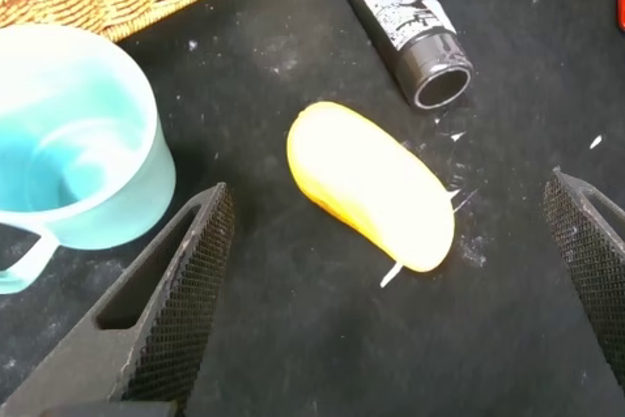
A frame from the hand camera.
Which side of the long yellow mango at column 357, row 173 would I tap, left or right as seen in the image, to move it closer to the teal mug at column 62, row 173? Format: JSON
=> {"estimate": "right"}
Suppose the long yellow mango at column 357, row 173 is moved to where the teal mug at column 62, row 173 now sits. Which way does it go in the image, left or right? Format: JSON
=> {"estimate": "left"}
